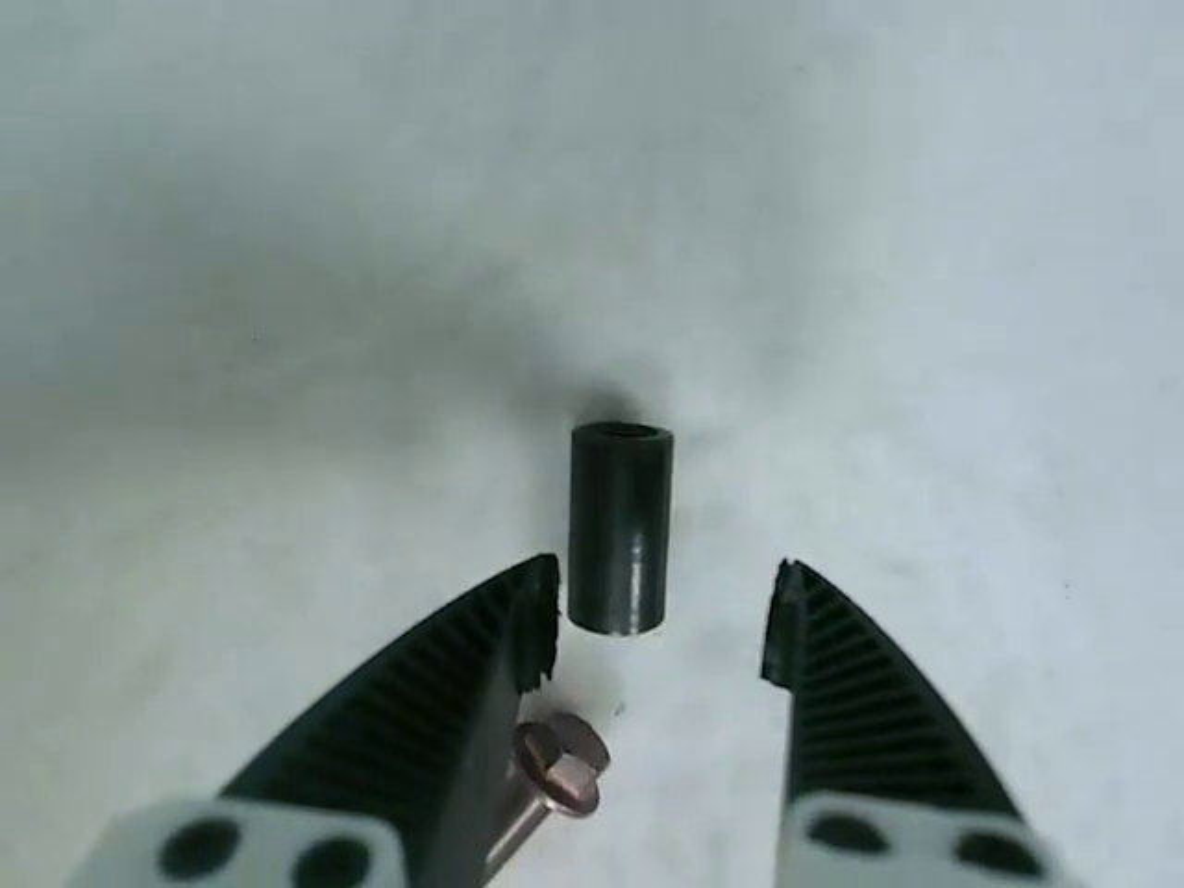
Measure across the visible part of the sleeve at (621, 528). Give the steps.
Real span ≈ 1.8 cm
Endpoints: (568, 526), (668, 531)
Apparent span = sqrt((668 - 568)^2 + (531 - 526)^2) = 100 px
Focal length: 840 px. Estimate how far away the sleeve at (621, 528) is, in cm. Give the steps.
Depth = focal length * real span / apparent span = 840 * 1.8 / 100 = 15.1 cm
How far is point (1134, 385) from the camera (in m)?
0.179
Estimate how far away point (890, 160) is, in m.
0.161
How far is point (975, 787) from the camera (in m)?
0.083
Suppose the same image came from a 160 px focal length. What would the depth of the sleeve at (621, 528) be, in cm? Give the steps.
Depth = focal length * real span / apparent span = 160 * 1.8 / 100 = 2.9 cm
